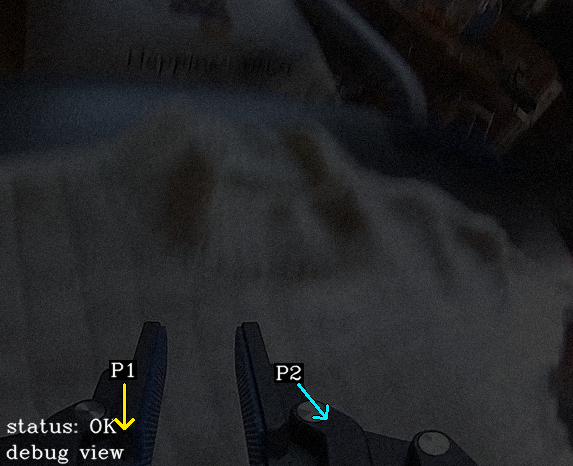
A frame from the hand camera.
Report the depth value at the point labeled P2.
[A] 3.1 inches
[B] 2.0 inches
[A] 3.1 inches
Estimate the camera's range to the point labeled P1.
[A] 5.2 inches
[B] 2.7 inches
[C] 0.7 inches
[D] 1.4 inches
[B] 2.7 inches
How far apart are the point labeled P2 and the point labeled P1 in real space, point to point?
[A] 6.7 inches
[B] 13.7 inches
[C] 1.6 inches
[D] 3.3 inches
[C] 1.6 inches
